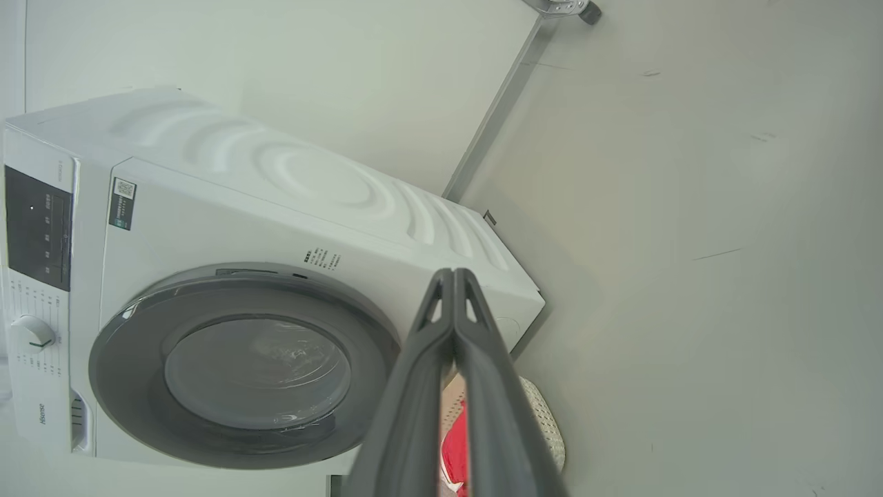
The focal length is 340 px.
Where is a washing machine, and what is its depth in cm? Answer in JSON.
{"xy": [222, 257], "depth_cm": 46.7}
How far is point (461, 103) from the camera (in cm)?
100.5
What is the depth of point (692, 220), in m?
0.50
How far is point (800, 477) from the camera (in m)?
0.31
